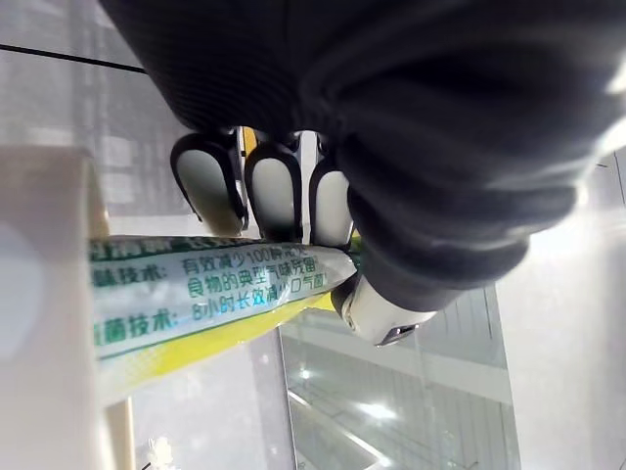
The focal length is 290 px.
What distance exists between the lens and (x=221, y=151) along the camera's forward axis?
0.090 m

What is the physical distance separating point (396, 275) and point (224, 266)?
1.87 inches

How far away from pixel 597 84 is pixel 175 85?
84 mm

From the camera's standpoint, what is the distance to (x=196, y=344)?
65mm

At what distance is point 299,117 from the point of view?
78 mm

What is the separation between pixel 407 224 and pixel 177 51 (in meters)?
0.063

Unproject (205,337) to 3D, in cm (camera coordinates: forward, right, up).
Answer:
(6.6, -2.6, -2.0)

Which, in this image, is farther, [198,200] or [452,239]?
[198,200]

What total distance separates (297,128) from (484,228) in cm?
5.5

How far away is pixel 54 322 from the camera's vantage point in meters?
0.043

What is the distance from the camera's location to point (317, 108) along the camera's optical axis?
72 millimetres

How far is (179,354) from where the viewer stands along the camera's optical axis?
0.207 feet

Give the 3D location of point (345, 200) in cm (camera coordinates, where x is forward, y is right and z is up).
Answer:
(10.2, 0.8, 1.6)

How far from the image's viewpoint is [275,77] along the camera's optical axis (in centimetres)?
6.7

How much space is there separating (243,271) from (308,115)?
4.2 centimetres

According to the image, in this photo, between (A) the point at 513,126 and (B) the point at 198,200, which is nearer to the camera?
(A) the point at 513,126

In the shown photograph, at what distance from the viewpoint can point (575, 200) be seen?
66 millimetres

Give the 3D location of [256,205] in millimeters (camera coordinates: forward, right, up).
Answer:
(105, -23, 15)

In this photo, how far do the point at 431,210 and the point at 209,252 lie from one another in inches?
2.03

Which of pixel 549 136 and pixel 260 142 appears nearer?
pixel 549 136

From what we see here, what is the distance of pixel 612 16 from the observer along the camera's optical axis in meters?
0.043
